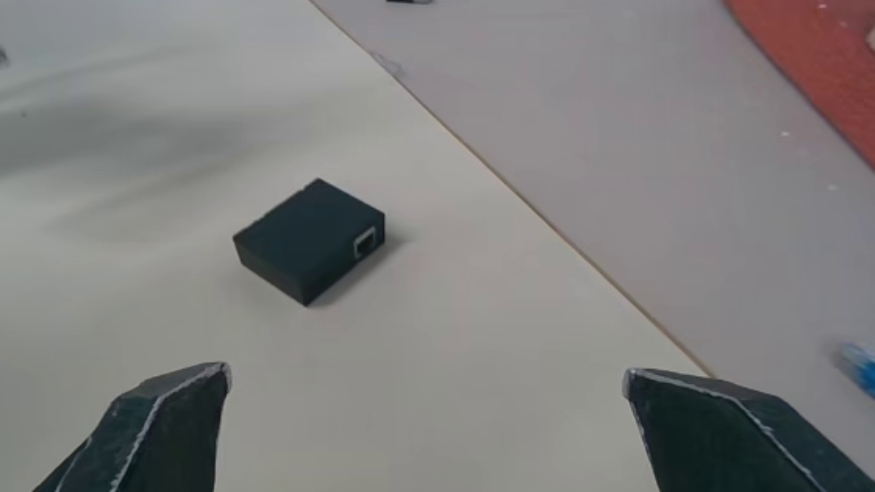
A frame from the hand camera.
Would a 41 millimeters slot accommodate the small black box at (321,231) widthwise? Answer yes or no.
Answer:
No.
